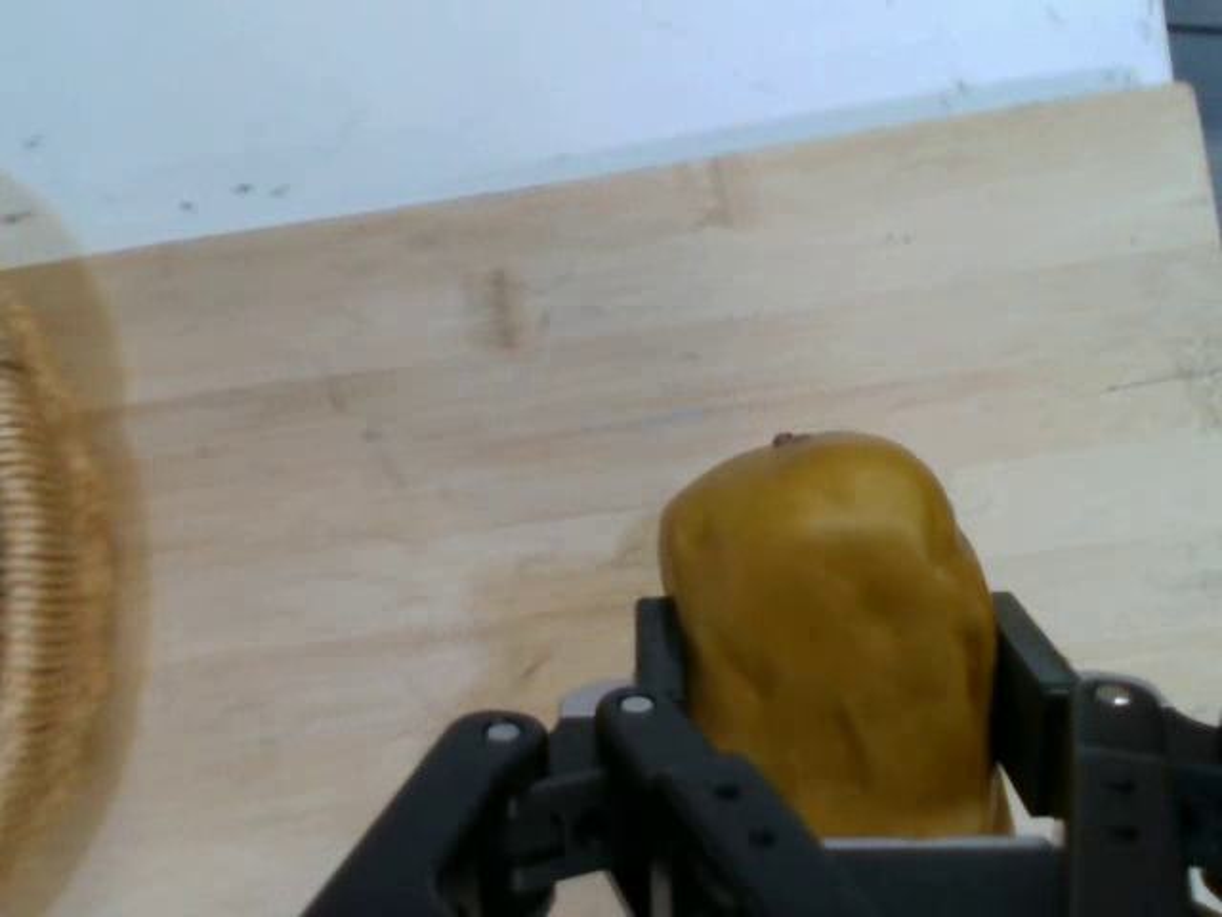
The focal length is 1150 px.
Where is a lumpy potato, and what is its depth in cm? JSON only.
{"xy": [831, 621], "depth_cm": 16.0}
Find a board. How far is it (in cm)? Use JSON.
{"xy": [476, 495], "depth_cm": 31.5}
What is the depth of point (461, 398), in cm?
31.8
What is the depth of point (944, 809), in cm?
15.9
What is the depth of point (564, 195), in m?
0.323
